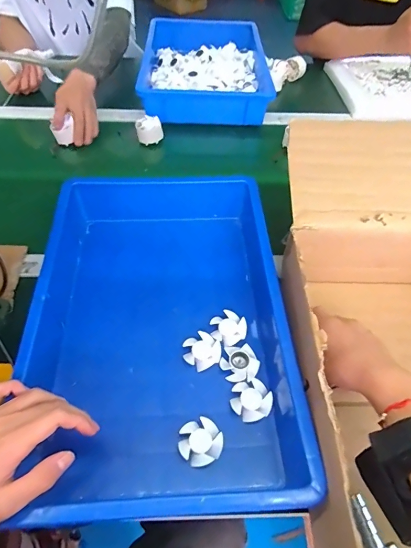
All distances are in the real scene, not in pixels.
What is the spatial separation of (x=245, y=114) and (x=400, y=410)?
26.85 inches

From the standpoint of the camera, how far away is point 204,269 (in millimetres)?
552

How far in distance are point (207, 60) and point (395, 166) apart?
1.990 ft

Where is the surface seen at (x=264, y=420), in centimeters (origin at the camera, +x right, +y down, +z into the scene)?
(6.6, 16.5, 40.6)

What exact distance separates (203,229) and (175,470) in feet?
1.15

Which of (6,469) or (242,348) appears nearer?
(6,469)

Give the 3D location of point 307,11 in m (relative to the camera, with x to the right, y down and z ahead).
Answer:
(0.268, -0.687, 0.942)

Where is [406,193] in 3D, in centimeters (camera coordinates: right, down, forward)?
(26.4, -10.6, 47.3)

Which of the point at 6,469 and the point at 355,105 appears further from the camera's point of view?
the point at 355,105

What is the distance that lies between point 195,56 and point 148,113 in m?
0.24

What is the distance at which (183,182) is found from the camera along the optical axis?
554 mm

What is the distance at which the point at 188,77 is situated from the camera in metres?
0.82

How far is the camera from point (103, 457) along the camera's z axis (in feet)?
1.26

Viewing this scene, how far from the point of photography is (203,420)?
39.5cm

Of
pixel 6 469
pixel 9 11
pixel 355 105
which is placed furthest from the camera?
pixel 9 11

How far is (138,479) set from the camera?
368 mm

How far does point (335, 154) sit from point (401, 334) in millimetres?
260

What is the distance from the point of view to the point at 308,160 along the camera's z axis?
491mm

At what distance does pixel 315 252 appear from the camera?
0.47 meters

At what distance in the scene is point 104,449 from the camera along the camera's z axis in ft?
1.28

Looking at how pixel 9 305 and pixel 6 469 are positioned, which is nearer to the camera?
pixel 6 469

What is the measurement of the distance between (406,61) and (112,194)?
2.928 feet

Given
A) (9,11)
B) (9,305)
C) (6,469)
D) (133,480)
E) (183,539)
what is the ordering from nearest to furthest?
(6,469)
(133,480)
(183,539)
(9,305)
(9,11)
